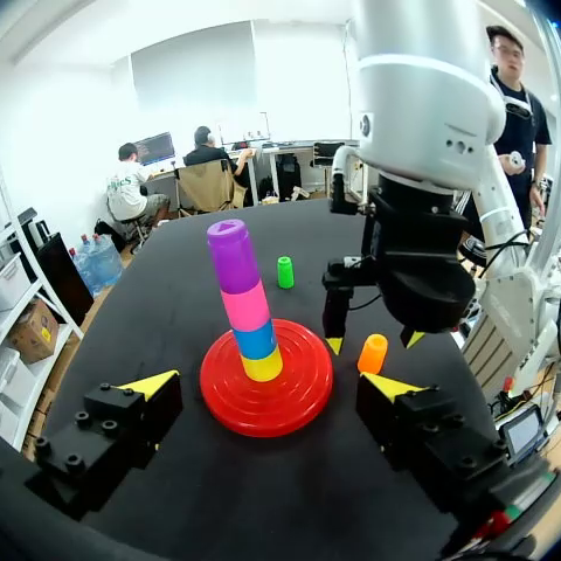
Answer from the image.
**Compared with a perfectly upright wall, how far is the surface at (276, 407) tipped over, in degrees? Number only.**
88

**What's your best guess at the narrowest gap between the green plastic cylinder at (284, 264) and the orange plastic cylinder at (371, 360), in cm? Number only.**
19.5

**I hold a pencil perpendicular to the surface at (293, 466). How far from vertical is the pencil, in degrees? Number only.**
0

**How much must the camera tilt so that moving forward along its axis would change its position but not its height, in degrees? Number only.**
37

